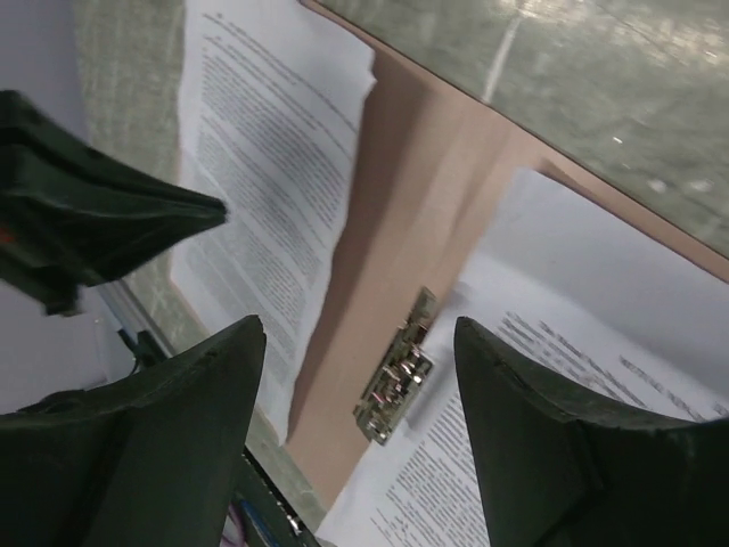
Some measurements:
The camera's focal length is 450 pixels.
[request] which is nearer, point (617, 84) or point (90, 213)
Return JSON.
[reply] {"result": "point (617, 84)"}
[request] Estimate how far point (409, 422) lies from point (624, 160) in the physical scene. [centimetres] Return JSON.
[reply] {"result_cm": 17.0}
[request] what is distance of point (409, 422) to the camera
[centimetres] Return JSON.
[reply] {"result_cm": 24.9}
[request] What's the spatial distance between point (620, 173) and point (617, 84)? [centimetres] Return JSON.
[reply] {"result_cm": 2.8}
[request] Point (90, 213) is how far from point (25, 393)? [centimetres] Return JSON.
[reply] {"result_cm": 69.3}
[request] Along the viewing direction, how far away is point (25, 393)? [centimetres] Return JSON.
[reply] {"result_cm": 70.4}
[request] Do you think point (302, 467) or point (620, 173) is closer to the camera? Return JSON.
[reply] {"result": "point (620, 173)"}
